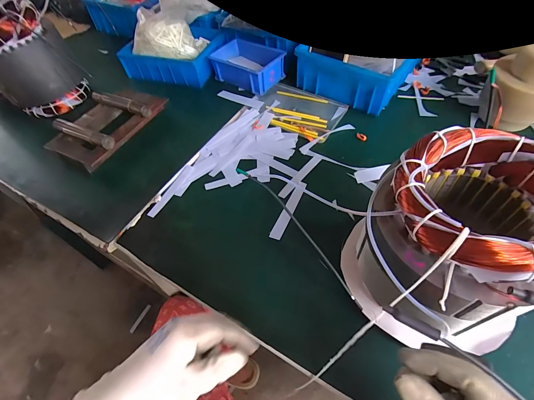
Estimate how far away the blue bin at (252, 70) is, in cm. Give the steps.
Edge pixels: (209, 56), (284, 77)
True size ≈ 16.7 cm
Size in the image = √((284 − 209)² + (77 − 56)²) = 78 px
Focal length ≈ 290 px
Depth = focal length × true size / size in the image = 290 × 16.7 / 78 = 62.1 cm
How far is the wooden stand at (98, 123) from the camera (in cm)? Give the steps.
Edge pixels: (44, 147), (167, 99)
True size ≈ 24.8 cm
Size in the image = √((167 − 44)² + (147 − 99)²) = 132 px
Depth = focal length × true size / size in the image = 290 × 24.8 / 132 = 54.5 cm
